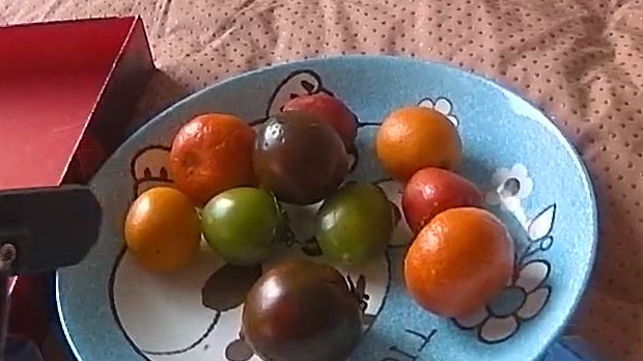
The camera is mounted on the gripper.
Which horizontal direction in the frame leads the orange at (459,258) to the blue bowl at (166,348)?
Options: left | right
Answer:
left
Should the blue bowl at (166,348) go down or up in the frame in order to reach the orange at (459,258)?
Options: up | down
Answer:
up
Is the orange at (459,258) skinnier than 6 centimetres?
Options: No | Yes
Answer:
Yes
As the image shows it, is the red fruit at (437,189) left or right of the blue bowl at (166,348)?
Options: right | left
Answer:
right
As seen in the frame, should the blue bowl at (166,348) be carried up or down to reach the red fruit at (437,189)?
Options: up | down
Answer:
up
